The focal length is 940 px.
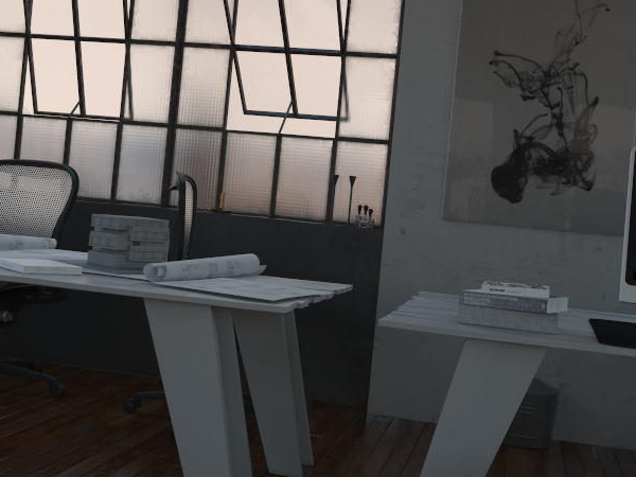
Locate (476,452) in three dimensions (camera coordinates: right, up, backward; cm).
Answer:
(42, -57, -253)

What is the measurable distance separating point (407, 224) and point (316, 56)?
1093mm

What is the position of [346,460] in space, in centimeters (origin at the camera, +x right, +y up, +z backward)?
(11, -87, -372)

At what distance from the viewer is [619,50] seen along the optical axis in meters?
4.32

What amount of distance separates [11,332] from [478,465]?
3.40 m

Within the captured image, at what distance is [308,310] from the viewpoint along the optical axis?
484 cm

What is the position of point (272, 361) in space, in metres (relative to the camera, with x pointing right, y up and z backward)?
(-0.16, -0.45, -3.44)

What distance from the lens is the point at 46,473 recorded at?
3204mm

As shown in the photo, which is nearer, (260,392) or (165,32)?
(260,392)

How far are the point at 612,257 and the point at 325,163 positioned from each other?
1532 mm

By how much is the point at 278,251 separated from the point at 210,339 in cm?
220

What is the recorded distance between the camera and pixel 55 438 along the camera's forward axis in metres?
3.65

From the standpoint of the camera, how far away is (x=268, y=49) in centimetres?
501

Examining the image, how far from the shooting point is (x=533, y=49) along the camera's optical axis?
4.41 m

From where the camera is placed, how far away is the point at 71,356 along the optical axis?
16.8 ft

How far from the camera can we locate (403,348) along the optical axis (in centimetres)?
457

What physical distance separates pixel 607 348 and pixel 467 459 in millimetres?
478

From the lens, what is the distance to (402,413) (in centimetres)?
458

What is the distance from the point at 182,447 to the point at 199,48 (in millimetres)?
2917

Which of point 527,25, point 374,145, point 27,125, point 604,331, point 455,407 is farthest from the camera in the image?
point 27,125

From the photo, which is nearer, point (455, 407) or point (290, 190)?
point (455, 407)

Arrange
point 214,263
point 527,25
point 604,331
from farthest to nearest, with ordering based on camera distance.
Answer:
point 527,25, point 214,263, point 604,331

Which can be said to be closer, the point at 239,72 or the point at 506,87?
the point at 506,87
